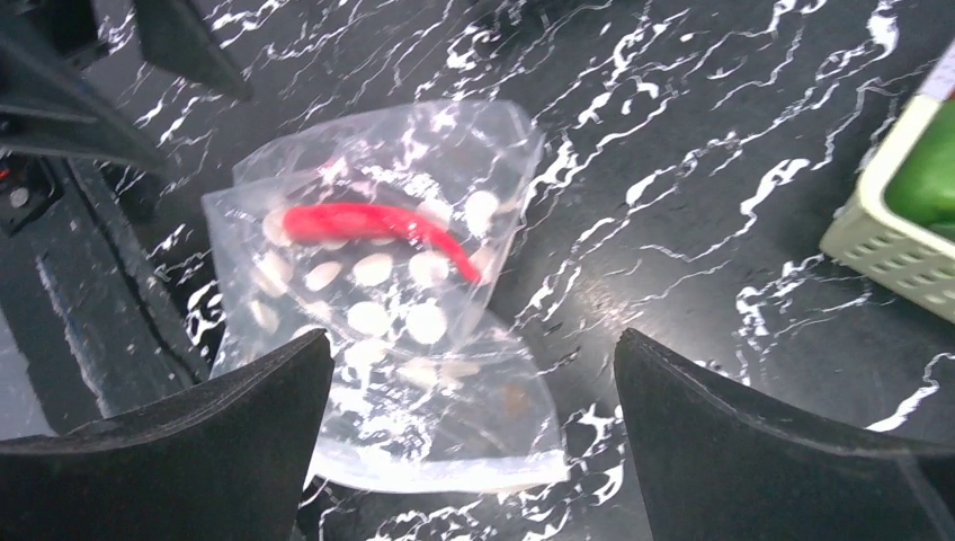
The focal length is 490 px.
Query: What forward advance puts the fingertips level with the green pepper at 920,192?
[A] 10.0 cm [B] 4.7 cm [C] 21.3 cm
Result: A
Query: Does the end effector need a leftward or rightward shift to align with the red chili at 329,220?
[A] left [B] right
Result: A
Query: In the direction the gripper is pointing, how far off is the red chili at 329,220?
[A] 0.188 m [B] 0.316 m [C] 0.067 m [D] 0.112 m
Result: A
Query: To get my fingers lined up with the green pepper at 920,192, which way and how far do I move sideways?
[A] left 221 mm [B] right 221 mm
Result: B
